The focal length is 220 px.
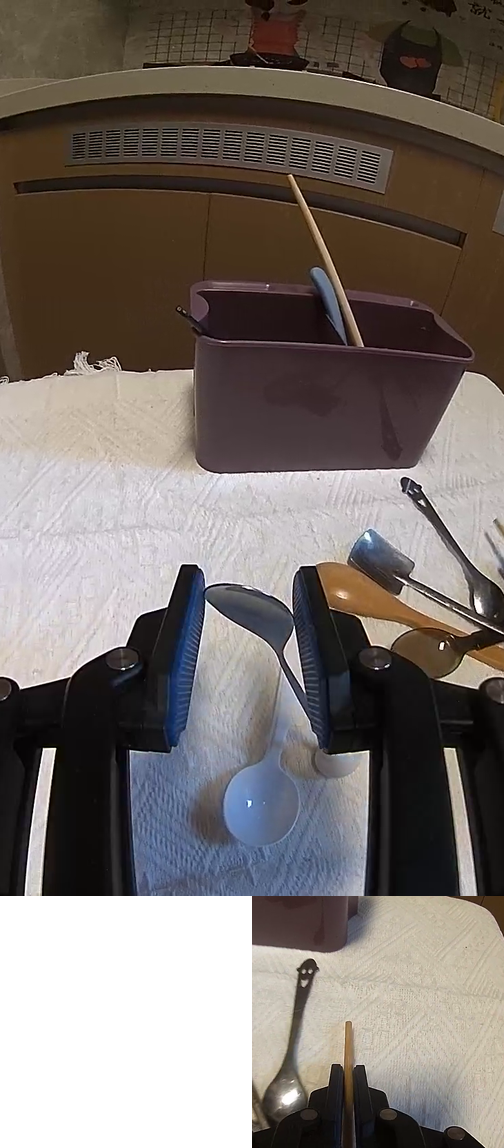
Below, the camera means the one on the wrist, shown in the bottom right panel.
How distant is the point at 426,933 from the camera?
0.691ft

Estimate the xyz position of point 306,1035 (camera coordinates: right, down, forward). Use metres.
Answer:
(-0.048, 0.010, 0.146)

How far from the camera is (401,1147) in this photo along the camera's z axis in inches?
2.56

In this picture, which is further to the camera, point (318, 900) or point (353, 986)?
point (353, 986)

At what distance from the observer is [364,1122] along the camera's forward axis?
7.8cm

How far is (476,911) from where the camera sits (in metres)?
0.251

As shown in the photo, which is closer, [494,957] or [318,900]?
[318,900]

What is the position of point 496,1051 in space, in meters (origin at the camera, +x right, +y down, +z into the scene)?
(0.093, 0.023, 0.156)

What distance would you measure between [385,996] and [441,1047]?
5.7 centimetres

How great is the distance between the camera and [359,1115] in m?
0.082

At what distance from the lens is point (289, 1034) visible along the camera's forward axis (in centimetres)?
14.4

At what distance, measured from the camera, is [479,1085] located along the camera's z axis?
0.142 meters

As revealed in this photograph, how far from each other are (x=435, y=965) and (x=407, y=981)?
3.5 cm

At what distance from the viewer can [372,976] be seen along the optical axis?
0.577 ft

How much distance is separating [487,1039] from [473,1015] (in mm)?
23

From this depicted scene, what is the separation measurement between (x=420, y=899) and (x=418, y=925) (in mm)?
61

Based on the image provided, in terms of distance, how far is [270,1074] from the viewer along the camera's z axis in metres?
0.129

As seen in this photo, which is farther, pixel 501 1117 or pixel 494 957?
pixel 494 957

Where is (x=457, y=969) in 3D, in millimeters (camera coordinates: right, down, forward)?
(74, -47, 191)

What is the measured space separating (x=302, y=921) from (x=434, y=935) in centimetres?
13.0

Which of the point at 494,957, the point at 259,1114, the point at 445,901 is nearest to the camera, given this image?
the point at 259,1114

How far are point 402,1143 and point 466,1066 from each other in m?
0.099

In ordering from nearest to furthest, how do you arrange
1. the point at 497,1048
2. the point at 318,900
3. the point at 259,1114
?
1. the point at 259,1114
2. the point at 318,900
3. the point at 497,1048
